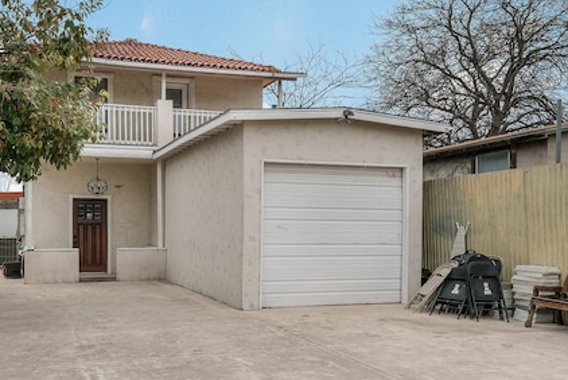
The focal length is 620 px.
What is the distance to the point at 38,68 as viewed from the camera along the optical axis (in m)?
7.95

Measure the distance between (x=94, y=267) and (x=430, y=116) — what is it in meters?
14.1

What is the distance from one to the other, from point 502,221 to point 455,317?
1.74 m

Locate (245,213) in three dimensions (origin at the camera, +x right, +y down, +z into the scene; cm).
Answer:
(-63, 38, 1003)

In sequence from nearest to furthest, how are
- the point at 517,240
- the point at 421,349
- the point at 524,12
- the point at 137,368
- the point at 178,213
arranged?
1. the point at 137,368
2. the point at 421,349
3. the point at 517,240
4. the point at 178,213
5. the point at 524,12

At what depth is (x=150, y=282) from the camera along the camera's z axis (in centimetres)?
1454

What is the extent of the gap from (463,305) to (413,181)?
2451 millimetres

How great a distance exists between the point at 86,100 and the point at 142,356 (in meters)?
3.91

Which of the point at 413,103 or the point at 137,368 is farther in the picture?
the point at 413,103

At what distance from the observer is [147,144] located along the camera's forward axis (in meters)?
15.2

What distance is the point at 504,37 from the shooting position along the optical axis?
23304mm

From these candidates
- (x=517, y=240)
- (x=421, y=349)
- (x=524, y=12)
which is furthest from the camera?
(x=524, y=12)

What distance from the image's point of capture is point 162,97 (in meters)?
15.3

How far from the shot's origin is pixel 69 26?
27.2 ft

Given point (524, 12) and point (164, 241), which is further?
point (524, 12)

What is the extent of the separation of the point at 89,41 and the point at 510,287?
739cm

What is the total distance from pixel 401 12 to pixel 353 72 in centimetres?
591

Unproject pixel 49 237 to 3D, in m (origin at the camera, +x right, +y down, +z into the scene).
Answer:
(-6.07, 1.24, 15.64)

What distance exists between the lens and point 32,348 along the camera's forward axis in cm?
716

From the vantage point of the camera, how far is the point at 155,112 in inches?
605

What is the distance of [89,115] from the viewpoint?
9.07 meters

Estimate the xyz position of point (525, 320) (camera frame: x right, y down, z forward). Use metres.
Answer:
(3.43, 1.84, 9.36)

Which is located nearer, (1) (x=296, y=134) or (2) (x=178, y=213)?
(1) (x=296, y=134)
